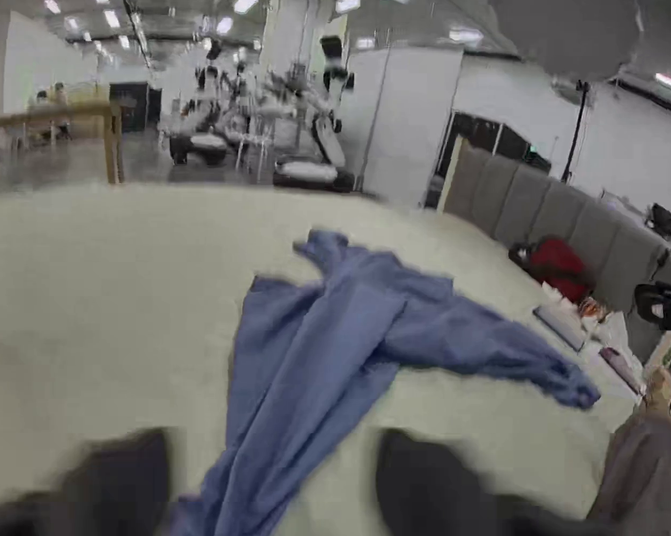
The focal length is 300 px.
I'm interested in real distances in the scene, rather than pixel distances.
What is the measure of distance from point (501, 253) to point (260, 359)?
106.6 centimetres

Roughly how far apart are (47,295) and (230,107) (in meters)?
4.941

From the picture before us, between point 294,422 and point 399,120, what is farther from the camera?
point 399,120

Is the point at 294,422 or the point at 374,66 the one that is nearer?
the point at 294,422

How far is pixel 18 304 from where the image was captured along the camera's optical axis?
26.5cm

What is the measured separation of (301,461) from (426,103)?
327.4 cm

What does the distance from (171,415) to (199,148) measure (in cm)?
364.1

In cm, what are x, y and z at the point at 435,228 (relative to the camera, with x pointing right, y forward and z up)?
(38.2, 112.8, 15.2)

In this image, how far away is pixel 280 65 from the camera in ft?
16.186

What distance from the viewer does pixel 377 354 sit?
394 millimetres

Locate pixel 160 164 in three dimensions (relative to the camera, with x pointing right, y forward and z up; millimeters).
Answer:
(-2128, 3267, 1369)

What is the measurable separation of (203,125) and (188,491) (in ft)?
13.228

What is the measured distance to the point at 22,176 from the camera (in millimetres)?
2359

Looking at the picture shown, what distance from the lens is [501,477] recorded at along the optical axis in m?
0.258

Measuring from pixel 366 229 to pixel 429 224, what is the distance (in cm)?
39.1

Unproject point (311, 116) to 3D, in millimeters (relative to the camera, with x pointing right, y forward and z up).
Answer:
(-165, 2492, 1334)

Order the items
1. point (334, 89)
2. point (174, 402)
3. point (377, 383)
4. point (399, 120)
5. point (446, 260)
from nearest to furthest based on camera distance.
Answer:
point (174, 402), point (377, 383), point (446, 260), point (334, 89), point (399, 120)

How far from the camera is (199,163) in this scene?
330.4 centimetres

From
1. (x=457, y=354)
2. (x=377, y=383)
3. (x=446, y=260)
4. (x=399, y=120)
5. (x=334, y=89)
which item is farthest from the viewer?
(x=399, y=120)

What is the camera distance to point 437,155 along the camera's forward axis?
109.98 inches

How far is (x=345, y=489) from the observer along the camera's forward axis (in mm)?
218

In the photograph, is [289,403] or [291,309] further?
[291,309]

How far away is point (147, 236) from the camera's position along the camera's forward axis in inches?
20.93
